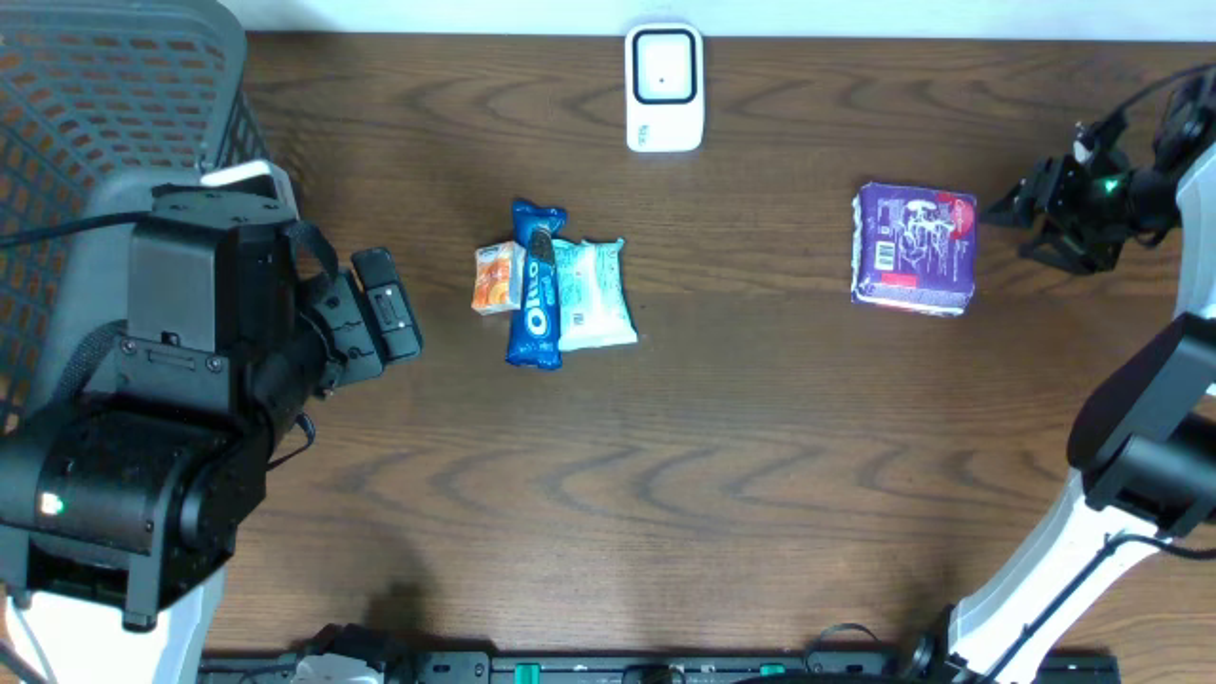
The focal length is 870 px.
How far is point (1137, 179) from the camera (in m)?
0.703
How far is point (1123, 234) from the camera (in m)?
0.737
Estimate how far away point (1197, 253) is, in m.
0.569
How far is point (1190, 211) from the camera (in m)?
0.604
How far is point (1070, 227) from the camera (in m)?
0.760
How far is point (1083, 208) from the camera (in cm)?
74.5
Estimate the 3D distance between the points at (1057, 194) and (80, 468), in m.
0.753
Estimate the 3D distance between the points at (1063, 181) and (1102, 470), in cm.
32.4
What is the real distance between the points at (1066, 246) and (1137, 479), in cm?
30.4
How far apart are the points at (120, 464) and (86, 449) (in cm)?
1.5
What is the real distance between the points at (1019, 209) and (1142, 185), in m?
0.100
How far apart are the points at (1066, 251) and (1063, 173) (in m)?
0.070
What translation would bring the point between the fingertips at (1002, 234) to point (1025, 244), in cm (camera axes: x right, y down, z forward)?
2.5, 0.9, 0.4
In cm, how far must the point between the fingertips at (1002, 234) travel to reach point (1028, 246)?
2.8
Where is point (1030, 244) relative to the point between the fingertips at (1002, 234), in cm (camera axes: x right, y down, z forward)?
2.7, 1.0, -0.3
